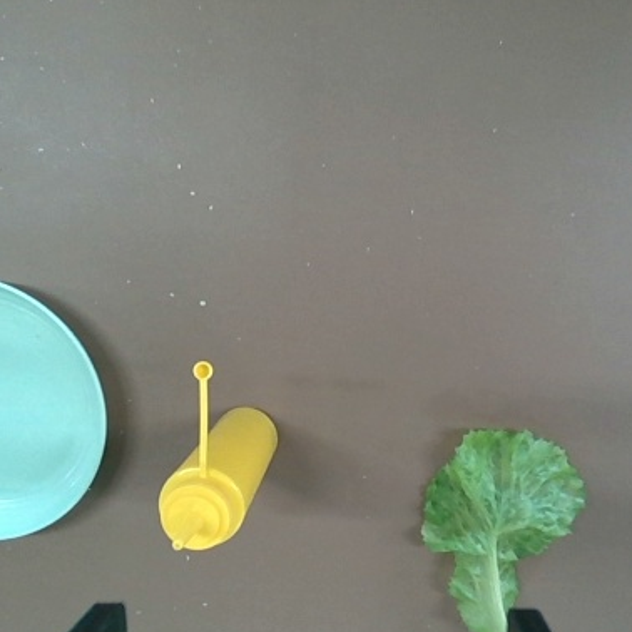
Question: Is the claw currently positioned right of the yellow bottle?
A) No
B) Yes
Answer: B) Yes

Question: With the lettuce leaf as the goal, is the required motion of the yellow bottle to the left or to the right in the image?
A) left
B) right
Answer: B) right

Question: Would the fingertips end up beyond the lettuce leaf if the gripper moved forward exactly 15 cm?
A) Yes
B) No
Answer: B) No

